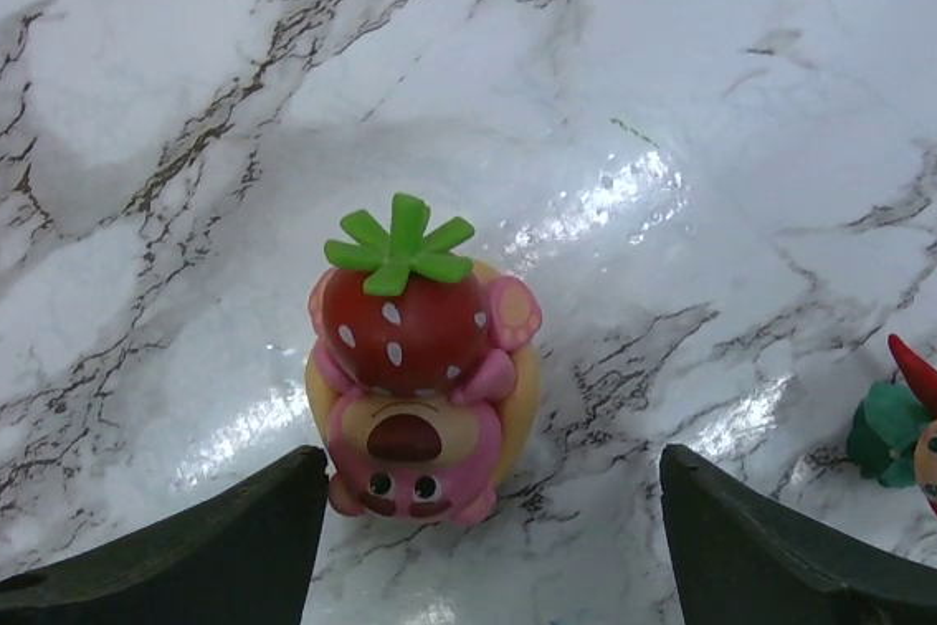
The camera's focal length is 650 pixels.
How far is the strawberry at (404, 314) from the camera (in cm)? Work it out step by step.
True span ≈ 3.5 cm
Endpoints: (404, 195), (404, 395)
Span in pixels = 395 - 195 = 200 px
Depth = focal length * true span / span in pixels = 650 * 3.5 / 200 = 11.4 cm
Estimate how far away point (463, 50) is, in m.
0.16
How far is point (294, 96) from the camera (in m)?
0.16
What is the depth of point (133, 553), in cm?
8.8
